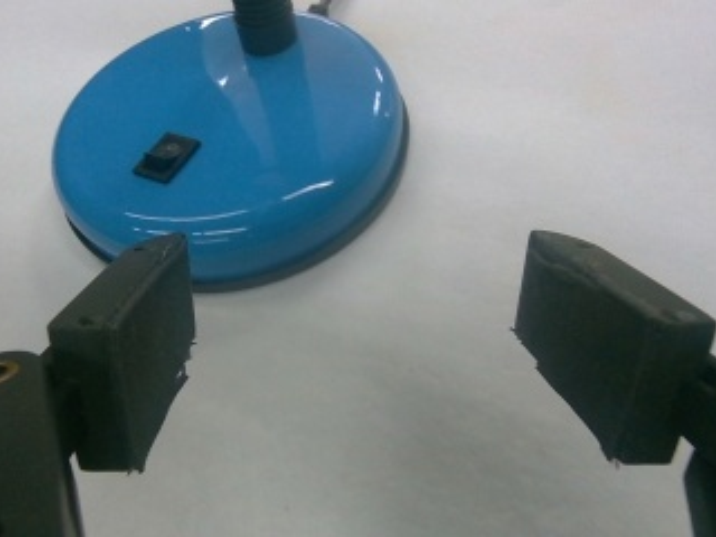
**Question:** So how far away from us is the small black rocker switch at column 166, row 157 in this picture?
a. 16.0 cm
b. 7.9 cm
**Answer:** a

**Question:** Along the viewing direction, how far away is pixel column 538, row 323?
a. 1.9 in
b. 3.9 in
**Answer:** b

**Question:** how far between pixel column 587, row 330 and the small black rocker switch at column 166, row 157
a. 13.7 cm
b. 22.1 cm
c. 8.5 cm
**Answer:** a

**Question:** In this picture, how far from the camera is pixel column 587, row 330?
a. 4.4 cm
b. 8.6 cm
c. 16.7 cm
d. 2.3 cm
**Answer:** b

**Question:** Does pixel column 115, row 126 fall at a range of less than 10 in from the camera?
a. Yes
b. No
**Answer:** a

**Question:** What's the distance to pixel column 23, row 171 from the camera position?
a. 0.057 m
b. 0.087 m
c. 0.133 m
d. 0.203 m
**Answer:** d

